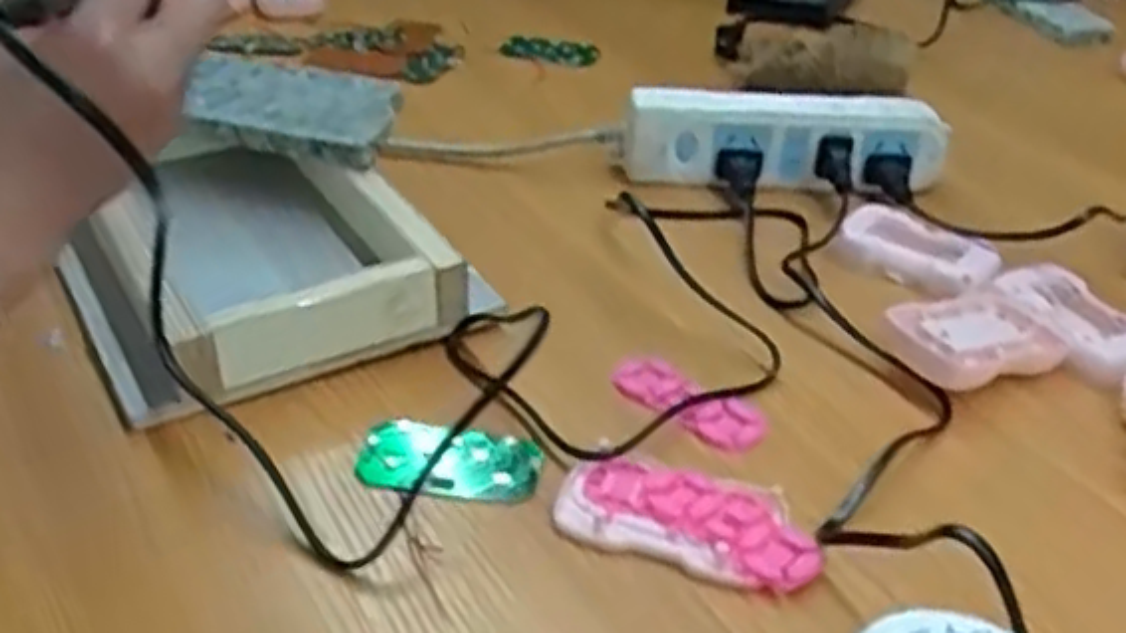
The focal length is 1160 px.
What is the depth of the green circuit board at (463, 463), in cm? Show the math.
Edge pixels: (358, 449), (539, 475)
Physical size ~ 7.5 cm
Size in the image = sqrt((539 - 358)**2 + (475 - 449)**2) = 183 px
Distance from the camera = focal length * physical size / size in the image = 1160 * 7.5 / 183 = 47.5 cm
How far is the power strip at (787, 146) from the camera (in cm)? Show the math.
Edge pixels: (622, 133), (948, 148)
Physical size ~ 19.8 cm
Size in the image = sqrt((948 - 622)**2 + (148 - 133)**2) = 326 px
Distance from the camera = focal length * physical size / size in the image = 1160 * 19.8 / 326 = 70.5 cm
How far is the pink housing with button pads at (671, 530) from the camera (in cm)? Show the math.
Edge pixels: (557, 493), (823, 556)
Physical size ~ 10.7 cm
Size in the image = sqrt((823 - 557)**2 + (556 - 493)**2) = 273 px
Distance from the camera = focal length * physical size / size in the image = 1160 * 10.7 / 273 = 45.5 cm
